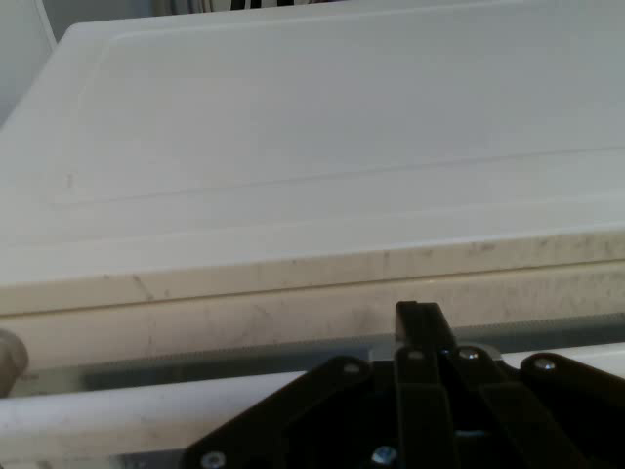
What depth would a depth sensor at the camera report for the point at (328, 223)? Reply in plain English.

The depth is 246 millimetres.

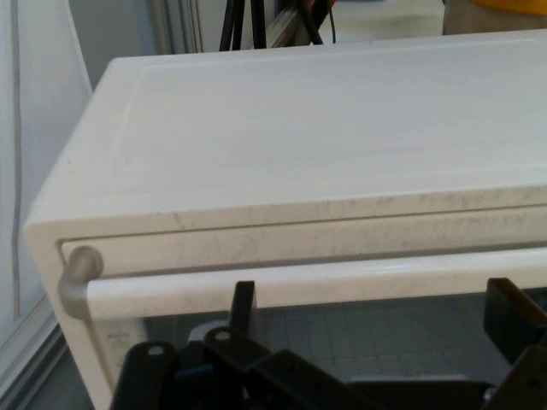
What depth would a depth sensor at the camera report for the point at (32, 222)? Reply in plain English.

The depth is 330 millimetres.

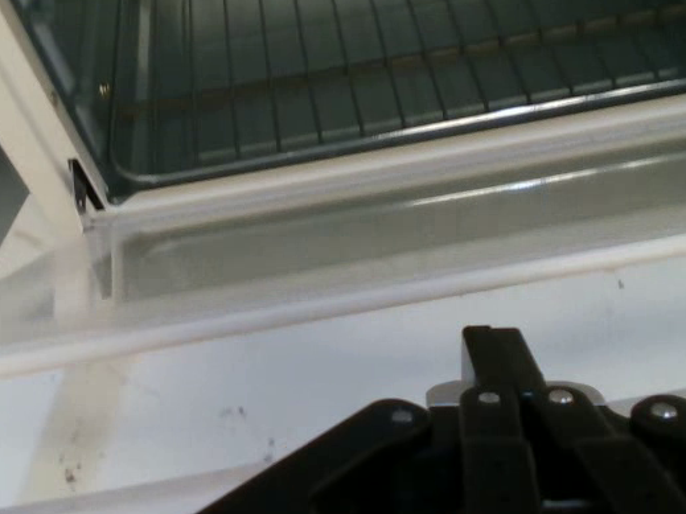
What depth would a depth sensor at the camera report for the point at (131, 190)? Reply in plain English.

The depth is 437 millimetres.

